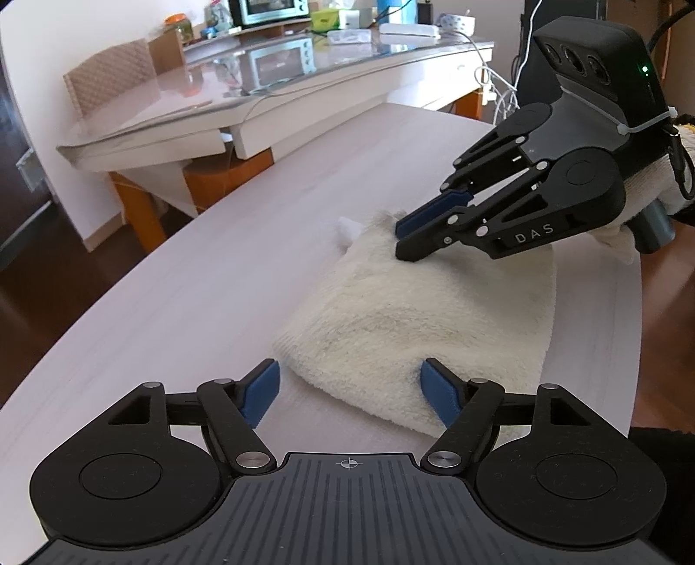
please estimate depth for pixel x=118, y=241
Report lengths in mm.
~1384 mm
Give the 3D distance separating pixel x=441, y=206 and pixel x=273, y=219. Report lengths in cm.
~14.6 cm
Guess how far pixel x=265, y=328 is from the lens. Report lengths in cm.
~20.0 cm
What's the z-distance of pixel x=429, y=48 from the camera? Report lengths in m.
~0.473 m
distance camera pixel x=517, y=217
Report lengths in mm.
~148 mm
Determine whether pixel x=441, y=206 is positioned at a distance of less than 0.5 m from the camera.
yes
